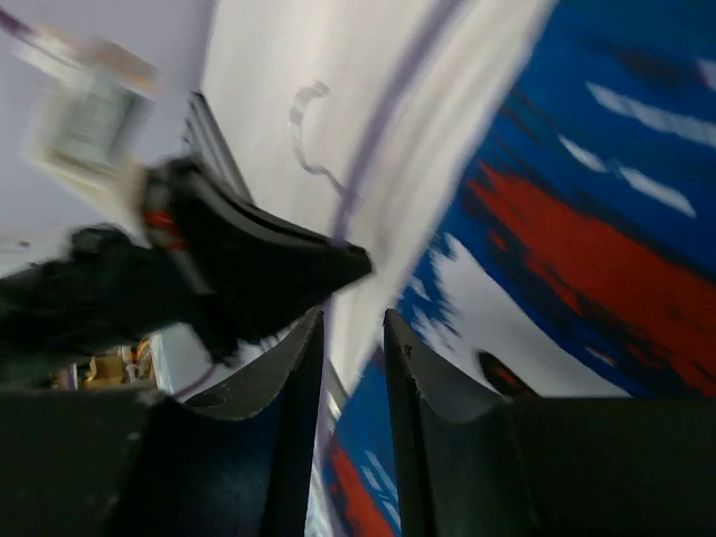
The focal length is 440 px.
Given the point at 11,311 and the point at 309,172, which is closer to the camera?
the point at 11,311

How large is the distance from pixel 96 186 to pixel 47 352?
0.080m

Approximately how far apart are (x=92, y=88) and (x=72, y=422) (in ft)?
0.541

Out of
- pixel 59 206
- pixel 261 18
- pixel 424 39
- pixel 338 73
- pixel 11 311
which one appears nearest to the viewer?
pixel 11 311

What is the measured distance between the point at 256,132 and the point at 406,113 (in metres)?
0.240

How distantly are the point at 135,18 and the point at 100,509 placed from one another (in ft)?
2.194

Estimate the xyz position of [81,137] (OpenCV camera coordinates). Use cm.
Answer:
(-10.5, -4.9, 16.3)

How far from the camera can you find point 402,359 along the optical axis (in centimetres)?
10.0

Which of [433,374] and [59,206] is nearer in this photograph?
[433,374]

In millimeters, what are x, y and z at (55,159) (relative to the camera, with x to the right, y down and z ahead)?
(-113, -40, 162)

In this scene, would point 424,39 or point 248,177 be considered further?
point 248,177

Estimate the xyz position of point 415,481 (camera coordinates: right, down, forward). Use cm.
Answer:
(0.9, 3.5, 7.1)

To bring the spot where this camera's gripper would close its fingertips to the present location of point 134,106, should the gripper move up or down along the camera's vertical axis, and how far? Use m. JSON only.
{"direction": "up", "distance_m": 0.080}

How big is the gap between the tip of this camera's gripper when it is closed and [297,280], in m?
0.101

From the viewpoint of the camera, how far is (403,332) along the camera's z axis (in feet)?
0.396

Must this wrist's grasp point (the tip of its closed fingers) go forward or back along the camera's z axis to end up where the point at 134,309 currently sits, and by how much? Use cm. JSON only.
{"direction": "forward", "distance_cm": 6.1}

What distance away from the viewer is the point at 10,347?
0.570 ft

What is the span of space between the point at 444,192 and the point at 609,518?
0.221m

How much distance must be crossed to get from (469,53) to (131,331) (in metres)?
0.221

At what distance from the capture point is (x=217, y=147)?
557 millimetres

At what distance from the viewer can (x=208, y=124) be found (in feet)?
1.944

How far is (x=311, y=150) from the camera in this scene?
1.189 ft

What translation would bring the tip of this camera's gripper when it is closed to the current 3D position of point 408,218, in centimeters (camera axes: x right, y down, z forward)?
(3.2, -4.8, 11.6)

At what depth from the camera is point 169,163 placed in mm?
224

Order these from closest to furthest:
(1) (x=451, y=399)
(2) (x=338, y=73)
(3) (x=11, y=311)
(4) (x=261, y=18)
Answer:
(1) (x=451, y=399)
(3) (x=11, y=311)
(2) (x=338, y=73)
(4) (x=261, y=18)

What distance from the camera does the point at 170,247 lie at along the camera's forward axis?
193 millimetres

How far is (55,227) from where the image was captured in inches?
26.75
